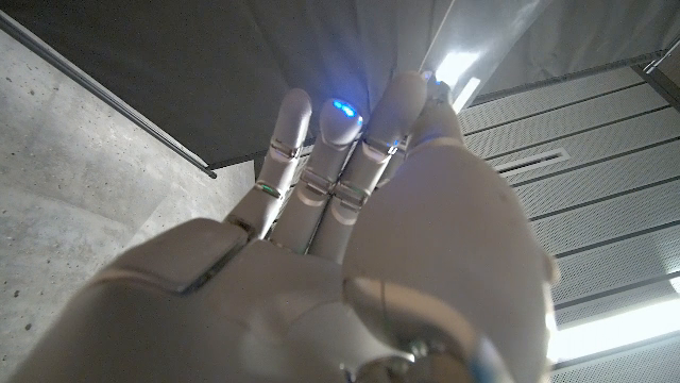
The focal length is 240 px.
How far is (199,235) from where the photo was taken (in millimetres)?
68

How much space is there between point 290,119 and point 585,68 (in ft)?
3.485

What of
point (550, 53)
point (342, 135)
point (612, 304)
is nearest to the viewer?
point (342, 135)

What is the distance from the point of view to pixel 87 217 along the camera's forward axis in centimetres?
54.0

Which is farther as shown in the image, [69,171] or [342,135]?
[69,171]

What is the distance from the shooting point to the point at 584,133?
4.926 ft

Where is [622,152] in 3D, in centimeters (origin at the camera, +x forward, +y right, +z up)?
(142.6, 167.8, 26.4)

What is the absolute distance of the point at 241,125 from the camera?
0.699 metres

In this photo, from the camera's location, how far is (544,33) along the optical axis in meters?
0.611

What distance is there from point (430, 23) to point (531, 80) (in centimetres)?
45.2

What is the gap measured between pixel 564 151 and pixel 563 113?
28.7 cm

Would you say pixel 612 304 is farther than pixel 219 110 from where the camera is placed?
Yes

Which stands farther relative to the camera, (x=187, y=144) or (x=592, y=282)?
(x=592, y=282)

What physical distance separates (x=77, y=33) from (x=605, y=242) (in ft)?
6.930

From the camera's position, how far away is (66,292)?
472 mm

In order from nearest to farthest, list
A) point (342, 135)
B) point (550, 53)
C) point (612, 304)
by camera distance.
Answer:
point (342, 135) < point (550, 53) < point (612, 304)

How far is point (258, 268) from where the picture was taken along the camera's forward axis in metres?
0.067

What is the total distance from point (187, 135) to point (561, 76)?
1.173 meters

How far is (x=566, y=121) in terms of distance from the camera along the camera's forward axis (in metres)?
1.545

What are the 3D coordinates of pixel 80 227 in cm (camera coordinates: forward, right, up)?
(52.2, -58.3, -5.5)

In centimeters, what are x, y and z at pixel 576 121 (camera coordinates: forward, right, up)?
(153.7, 151.3, 47.0)

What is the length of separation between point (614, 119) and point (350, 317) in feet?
7.581

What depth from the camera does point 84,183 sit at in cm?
55.0
